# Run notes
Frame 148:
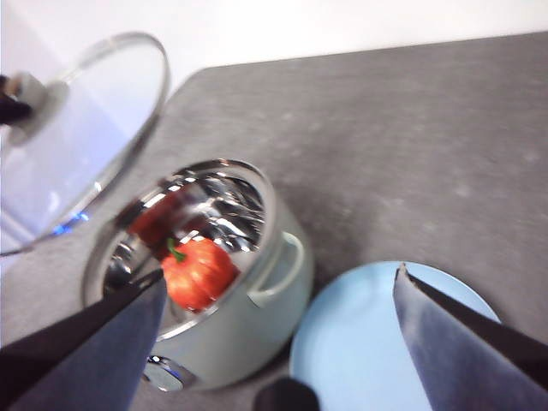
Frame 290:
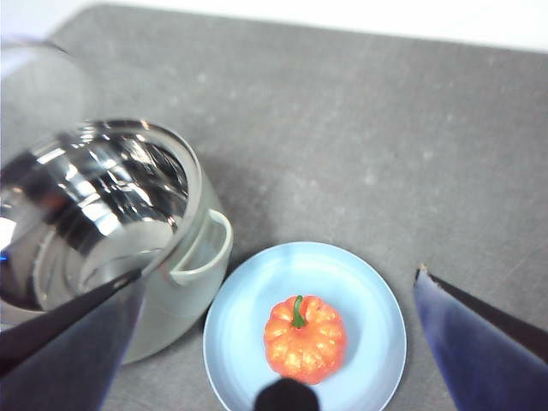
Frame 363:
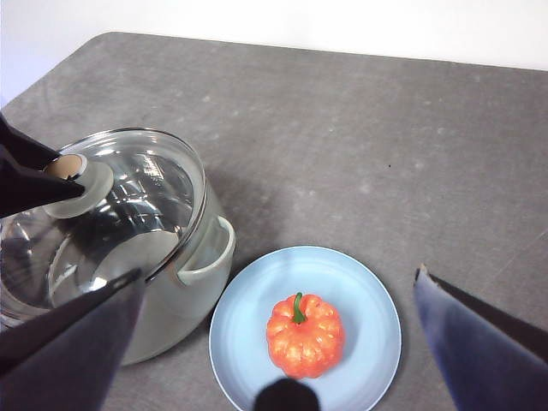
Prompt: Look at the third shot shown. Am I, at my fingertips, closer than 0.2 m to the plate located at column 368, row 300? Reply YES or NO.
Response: NO

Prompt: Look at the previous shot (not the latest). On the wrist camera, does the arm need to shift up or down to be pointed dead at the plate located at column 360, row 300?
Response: Down

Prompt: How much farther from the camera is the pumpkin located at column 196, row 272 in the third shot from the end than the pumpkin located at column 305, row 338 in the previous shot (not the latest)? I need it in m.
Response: 0.065 m

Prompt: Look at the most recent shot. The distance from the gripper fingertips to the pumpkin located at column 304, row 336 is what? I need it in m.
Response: 0.253 m

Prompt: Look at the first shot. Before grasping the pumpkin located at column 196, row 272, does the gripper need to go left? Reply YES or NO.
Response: YES

